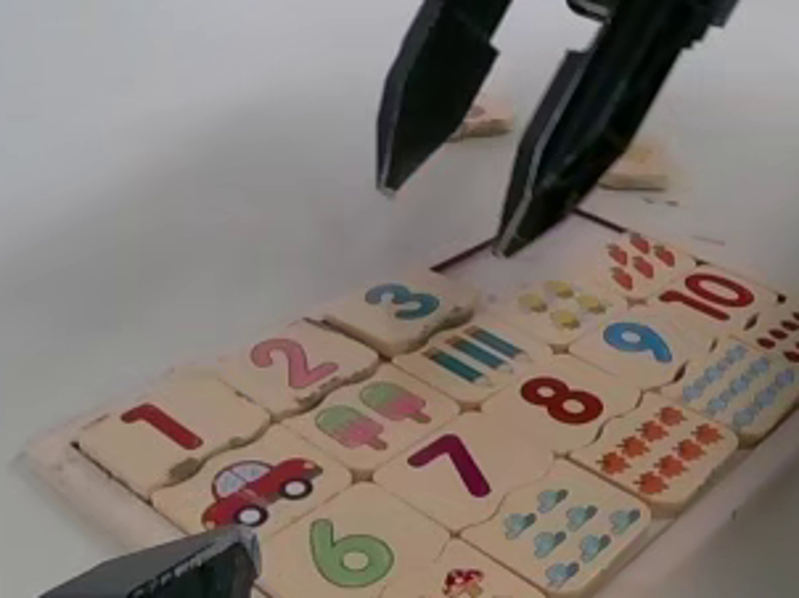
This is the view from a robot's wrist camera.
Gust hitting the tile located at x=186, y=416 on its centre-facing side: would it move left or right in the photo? Left
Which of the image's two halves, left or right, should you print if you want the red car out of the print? Right
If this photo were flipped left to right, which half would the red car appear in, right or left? Right
